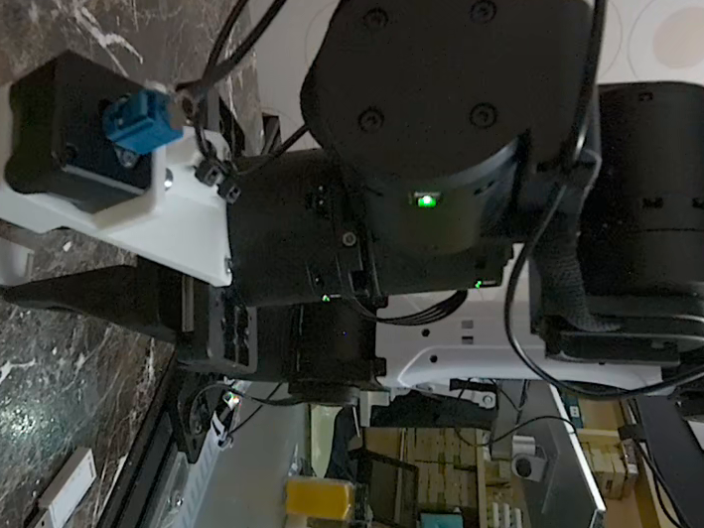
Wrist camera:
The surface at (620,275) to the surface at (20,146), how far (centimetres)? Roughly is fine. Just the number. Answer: 18
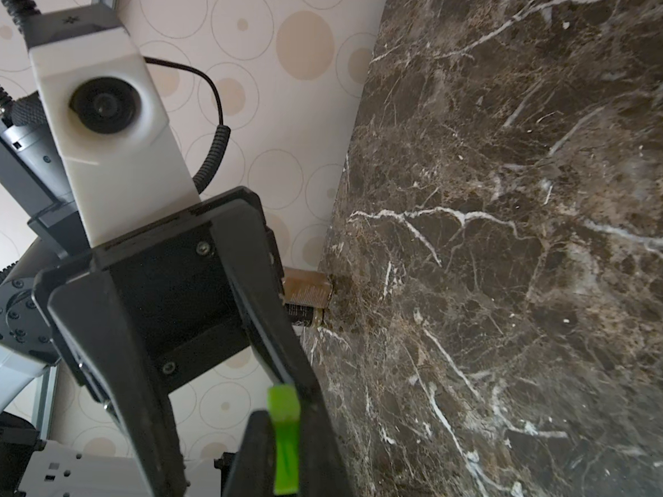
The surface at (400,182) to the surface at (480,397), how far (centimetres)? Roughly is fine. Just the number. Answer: 24
